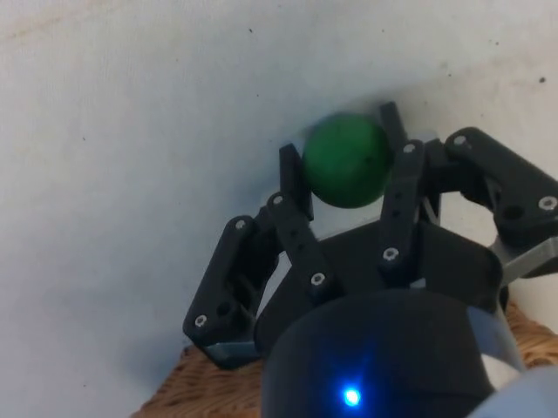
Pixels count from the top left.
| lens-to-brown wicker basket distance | 0.353 meters |
